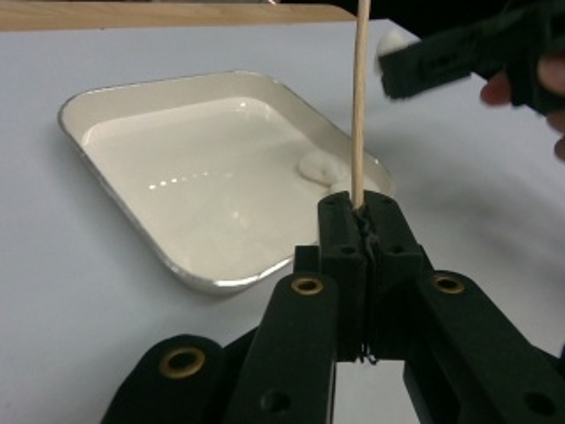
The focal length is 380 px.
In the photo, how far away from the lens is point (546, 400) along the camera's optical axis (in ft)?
0.147

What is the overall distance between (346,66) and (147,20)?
0.199 meters

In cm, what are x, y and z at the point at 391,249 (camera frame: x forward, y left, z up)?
(7.8, -2.3, -0.8)

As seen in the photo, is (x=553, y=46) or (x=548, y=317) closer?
(x=553, y=46)

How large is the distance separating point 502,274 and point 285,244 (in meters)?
0.140

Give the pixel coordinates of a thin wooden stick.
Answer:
[361,98]

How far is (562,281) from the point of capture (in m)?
0.238

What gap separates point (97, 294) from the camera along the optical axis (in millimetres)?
163

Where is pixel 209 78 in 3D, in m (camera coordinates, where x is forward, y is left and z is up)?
(0.269, 0.050, 0.092)

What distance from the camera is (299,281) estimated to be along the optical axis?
74 mm

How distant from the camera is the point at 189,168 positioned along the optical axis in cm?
22.6

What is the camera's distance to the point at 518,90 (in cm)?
19.4

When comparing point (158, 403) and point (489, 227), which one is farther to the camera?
point (489, 227)

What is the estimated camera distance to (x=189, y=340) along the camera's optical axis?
0.064 m

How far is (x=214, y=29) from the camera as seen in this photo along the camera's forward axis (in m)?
0.369

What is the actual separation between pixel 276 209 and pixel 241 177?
0.030m

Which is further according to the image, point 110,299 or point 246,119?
point 246,119

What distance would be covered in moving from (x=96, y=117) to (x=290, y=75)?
0.572 ft
